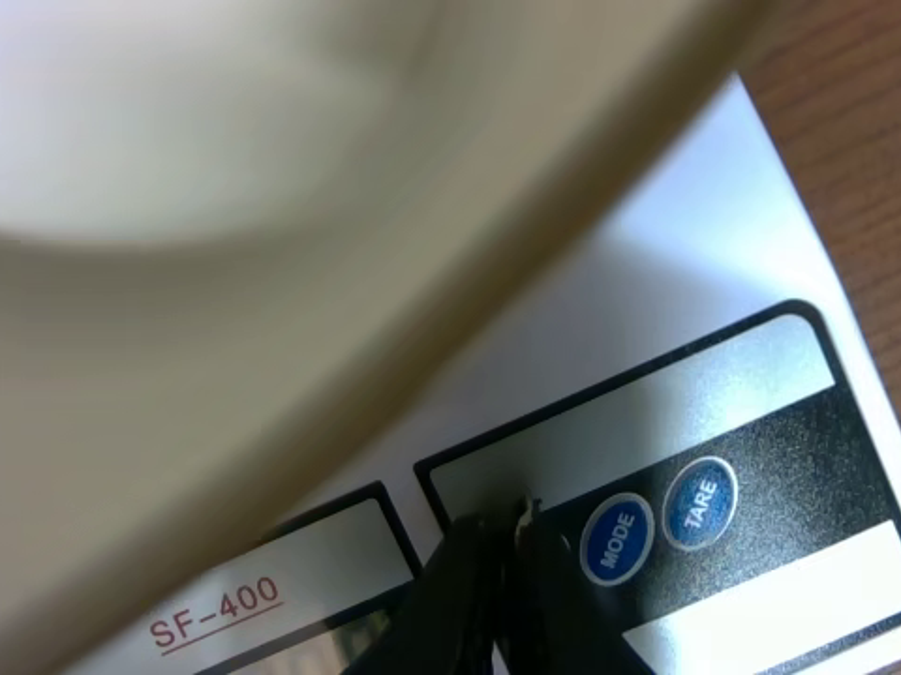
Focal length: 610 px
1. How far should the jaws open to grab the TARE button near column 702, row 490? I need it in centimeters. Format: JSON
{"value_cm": 1.1}
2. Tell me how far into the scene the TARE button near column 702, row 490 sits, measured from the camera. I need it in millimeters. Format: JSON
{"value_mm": 96}
